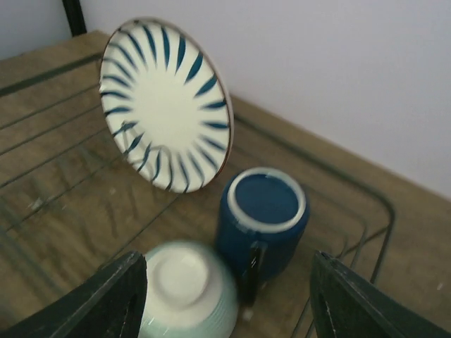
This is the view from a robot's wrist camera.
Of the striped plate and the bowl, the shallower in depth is the bowl.
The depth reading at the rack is thirty-four centimetres.
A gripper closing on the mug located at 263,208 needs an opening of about seven centimetres.
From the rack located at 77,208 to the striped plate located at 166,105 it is seventeen centimetres.
